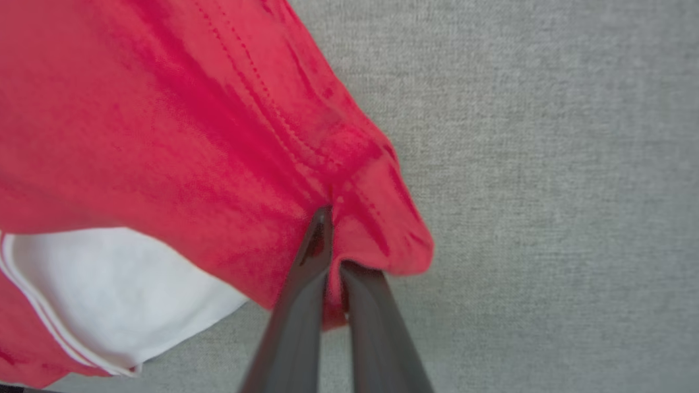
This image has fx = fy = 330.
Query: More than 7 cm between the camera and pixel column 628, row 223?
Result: Yes
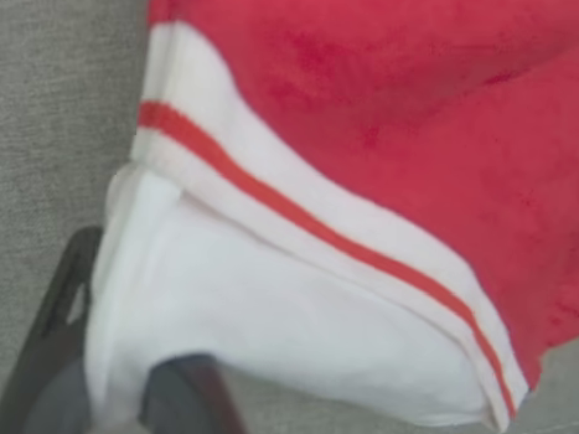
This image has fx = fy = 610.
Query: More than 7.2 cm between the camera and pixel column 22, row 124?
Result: Yes
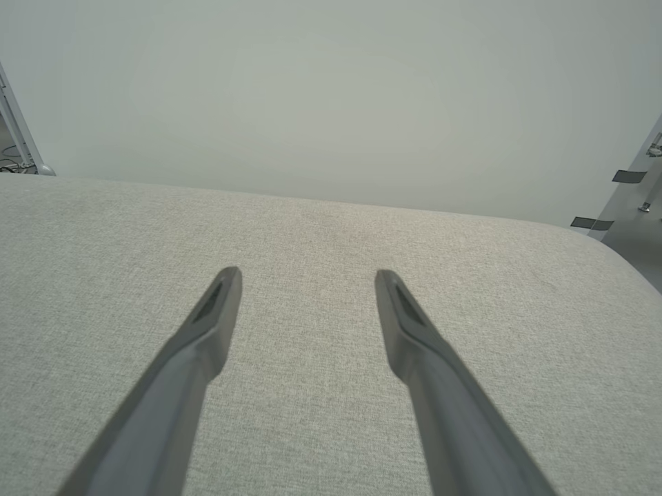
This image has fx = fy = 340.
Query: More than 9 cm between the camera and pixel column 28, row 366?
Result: Yes
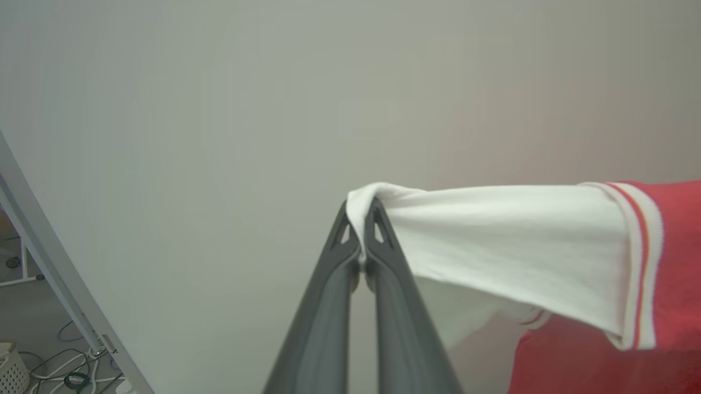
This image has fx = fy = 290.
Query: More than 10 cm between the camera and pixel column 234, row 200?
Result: Yes
